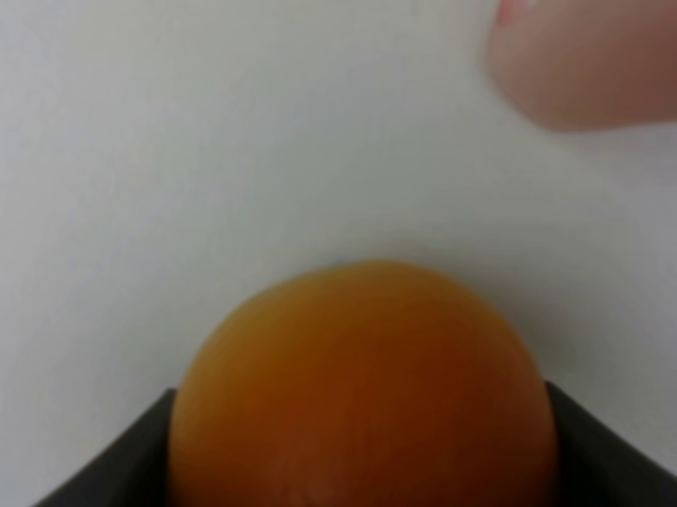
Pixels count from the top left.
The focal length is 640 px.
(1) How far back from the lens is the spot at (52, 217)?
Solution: Around 4.9 in.
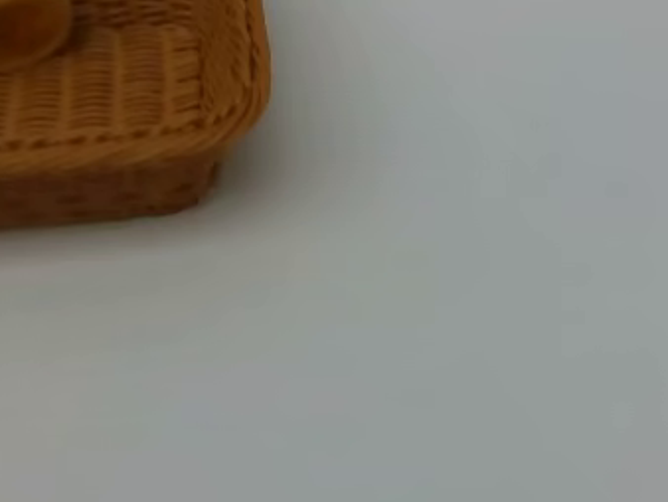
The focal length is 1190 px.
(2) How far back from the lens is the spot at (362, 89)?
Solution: Around 23.8 in.
